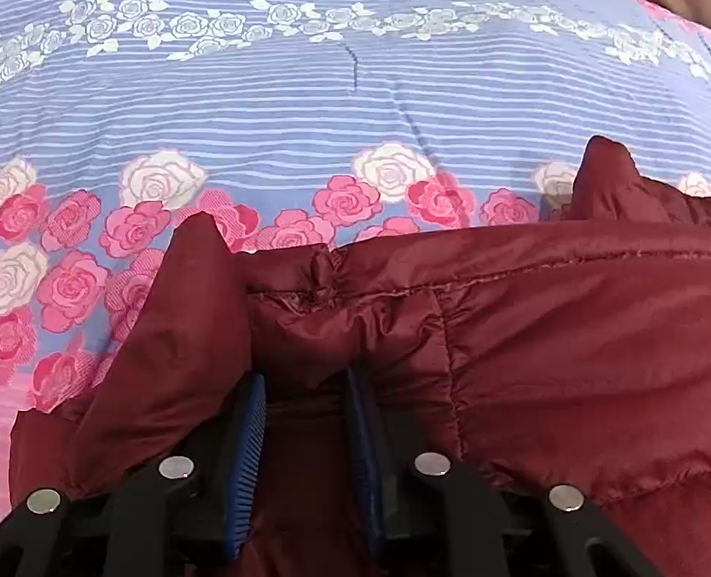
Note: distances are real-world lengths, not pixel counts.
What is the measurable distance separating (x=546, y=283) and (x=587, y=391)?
0.114 ft

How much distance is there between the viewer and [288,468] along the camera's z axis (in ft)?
0.356

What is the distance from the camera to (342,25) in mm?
241

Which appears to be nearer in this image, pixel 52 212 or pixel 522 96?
pixel 52 212

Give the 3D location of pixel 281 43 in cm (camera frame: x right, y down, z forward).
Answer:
(-4.0, -14.3, 22.8)

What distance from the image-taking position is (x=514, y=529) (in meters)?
0.068

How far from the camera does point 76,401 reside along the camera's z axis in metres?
0.112

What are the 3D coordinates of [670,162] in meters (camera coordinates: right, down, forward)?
(0.181, -0.067, 0.197)

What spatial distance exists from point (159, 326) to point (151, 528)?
53 millimetres

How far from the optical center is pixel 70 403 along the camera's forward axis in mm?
110

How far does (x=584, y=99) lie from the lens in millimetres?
214

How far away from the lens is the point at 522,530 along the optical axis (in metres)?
0.067

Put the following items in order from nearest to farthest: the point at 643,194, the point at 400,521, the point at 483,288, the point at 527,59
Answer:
the point at 400,521, the point at 483,288, the point at 643,194, the point at 527,59

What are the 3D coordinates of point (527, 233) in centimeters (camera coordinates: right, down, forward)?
(5.4, -1.7, 13.2)

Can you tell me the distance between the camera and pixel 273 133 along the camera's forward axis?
0.191 meters

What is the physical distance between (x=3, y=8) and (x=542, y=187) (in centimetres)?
38.0

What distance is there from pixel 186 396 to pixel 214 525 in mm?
38

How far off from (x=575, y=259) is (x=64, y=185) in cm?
20.4

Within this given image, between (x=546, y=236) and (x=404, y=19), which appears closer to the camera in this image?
(x=546, y=236)

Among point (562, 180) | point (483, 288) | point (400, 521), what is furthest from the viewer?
point (562, 180)

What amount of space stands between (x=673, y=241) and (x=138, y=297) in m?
0.193

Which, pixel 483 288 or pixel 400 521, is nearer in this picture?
pixel 400 521

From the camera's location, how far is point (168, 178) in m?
0.169
